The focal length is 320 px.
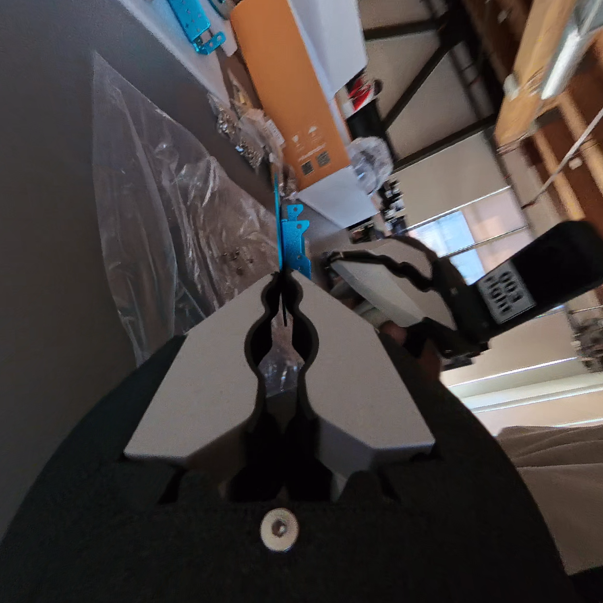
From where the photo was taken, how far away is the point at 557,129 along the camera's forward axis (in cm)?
491.1

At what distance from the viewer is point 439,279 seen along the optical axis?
9.51 inches

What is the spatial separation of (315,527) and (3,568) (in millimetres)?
47

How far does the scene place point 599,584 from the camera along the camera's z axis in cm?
16.8

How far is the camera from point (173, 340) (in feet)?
0.30

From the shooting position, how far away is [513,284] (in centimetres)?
24.6

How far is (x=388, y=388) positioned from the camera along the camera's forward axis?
8.0 centimetres

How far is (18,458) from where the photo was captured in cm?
8.9

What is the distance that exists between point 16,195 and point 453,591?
0.16 m

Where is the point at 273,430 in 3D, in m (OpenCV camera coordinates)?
(-0.018, 0.078, 0.195)

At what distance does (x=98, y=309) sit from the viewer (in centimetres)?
12.8

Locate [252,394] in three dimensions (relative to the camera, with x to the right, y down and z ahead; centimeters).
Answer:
(-1.2, 2.2, 7.6)

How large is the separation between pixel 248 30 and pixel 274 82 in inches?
3.49

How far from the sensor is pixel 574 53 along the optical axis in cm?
327.3

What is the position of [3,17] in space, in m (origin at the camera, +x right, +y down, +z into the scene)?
(-0.126, -0.120, 0.132)
